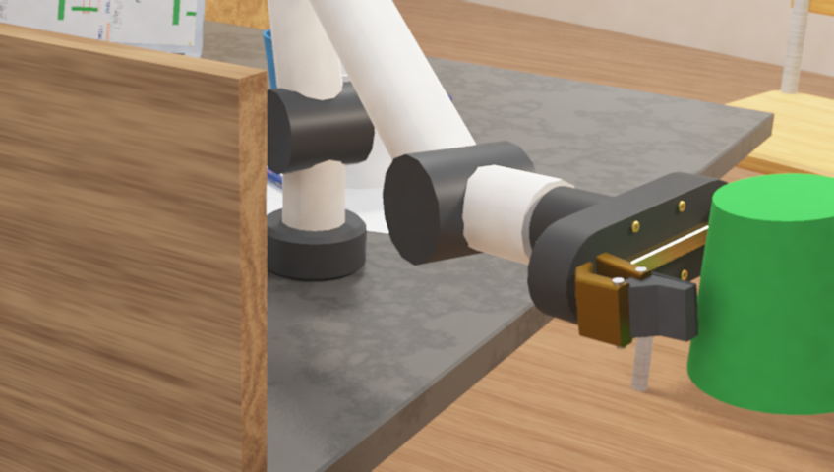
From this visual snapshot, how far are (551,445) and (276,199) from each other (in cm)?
98.3

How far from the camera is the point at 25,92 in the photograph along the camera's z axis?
583 millimetres

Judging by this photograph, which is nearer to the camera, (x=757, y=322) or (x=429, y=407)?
(x=757, y=322)

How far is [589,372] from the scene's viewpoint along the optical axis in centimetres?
218.5

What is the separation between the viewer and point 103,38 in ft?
5.096

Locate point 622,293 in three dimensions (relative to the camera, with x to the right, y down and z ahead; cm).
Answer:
(8.6, 2.4, 52.5)

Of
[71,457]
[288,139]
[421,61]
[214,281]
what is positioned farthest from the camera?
[288,139]

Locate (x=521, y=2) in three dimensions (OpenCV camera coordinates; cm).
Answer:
(45.4, -101.2, 542.6)

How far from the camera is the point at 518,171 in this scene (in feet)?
2.173

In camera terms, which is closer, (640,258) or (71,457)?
(640,258)

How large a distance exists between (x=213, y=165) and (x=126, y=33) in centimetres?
107.5

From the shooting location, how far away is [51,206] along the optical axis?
1.954 ft

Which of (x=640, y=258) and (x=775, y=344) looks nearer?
(x=775, y=344)

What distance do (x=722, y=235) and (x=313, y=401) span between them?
0.307 metres

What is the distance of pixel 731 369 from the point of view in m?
0.526

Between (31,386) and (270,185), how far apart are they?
497mm

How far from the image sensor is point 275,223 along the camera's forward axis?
0.926 meters

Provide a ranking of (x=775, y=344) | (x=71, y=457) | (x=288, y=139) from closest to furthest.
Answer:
(x=775, y=344)
(x=71, y=457)
(x=288, y=139)

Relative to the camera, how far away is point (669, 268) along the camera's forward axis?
603 millimetres

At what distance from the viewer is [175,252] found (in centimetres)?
56.4

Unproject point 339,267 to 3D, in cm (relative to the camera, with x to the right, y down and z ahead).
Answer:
(-5.6, 2.3, 91.4)

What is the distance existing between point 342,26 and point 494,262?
0.882 ft
